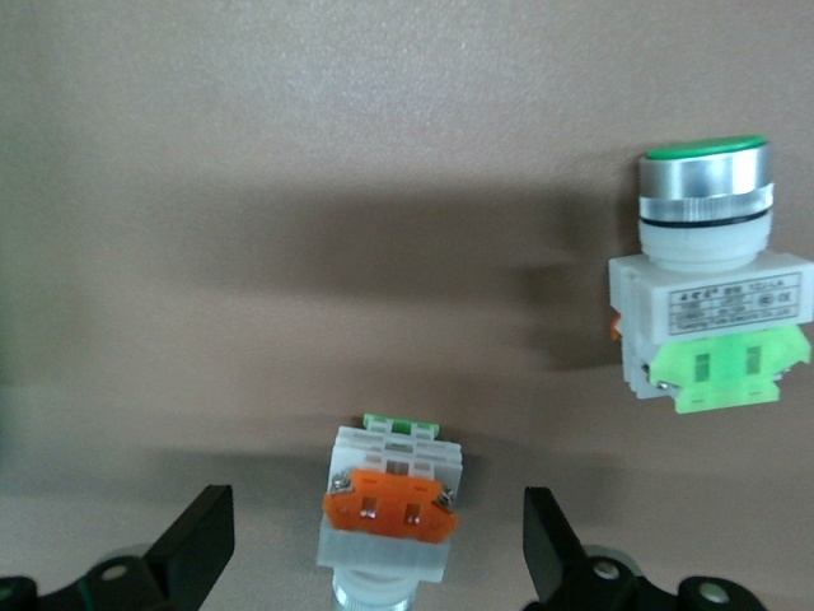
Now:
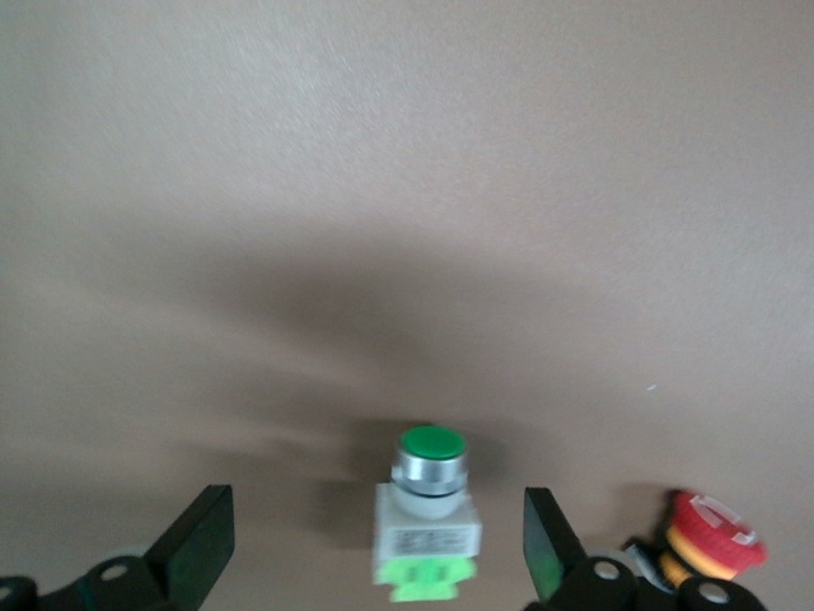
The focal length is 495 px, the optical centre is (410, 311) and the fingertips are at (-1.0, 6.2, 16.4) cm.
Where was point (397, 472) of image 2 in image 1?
[648, 206]
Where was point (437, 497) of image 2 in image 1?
[729, 225]
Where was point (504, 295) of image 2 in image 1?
out of view
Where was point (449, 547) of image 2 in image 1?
[765, 311]
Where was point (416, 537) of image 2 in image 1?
[705, 300]
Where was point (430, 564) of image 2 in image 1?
[733, 345]
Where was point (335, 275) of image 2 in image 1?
out of view
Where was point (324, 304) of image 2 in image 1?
out of view
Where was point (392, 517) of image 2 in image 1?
[654, 280]
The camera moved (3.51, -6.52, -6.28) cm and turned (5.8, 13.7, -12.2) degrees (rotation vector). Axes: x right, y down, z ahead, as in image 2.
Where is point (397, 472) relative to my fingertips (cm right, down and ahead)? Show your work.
Match in image 1: (648, 206)
Lens distortion: small
Without the rotation = (648, 206) rotated by (-5.8, -13.7, 12.2) degrees = (524, 299)
Parallax in y = 299 - 472 = -173 px
Pixels from centre = 299 - 311 = -12 px
Depth = (focal length · move down - pixels from centre · move ahead) / parallax = (495 · (-6.52) - (-12) · (-6.28)) / (-173) = (-3227.4 - 75.36) / (-173) = -3302.76 / (-173) = 19.1 cm
Right of the camera = (x - centre x) · depth / focal length = (397 - 410) · 19.1 / 495 = -0.5 cm
Down from the camera = (y - centre y) · depth / focal length = (472 - 311) · 19.1 / 495 = 6.2 cm
Offset = (right, down, depth) - fingertips = (-0.5, 6.2, 19.1) - (-1.0, 6.2, 16.4) = (0.5, 0.0, 2.7) cm
If I closed now, would that point be between the fingertips? no
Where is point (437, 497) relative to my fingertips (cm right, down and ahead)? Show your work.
Match in image 1: (729, 225)
Lens distortion: small
Without the rotation = (729, 225) rotated by (-5.8, -13.7, 12.2) degrees = (585, 332)
Parallax in y = 332 - 497 = -165 px
Pixels from centre = 332 - 311 = 21 px
Depth = (focal length · move down - pixels from centre · move ahead) / parallax = (495 · (-6.52) - 21 · (-6.28)) / (-165) = (-3227.4 - (-131.88)) / (-165) = -3095.52 / (-165) = 18.8 cm
Right of the camera = (x - centre x) · depth / focal length = (437 - 410) · 18.8 / 495 = 1.0 cm
Down from the camera = (y - centre y) · depth / focal length = (497 - 311) · 18.8 / 495 = 7.1 cm
Offset = (right, down, depth) - fingertips = (1.0, 7.1, 18.8) - (-1.0, 6.2, 16.4) = (2.0, 0.9, 2.4) cm
If I closed now, would that point be between the fingertips? no
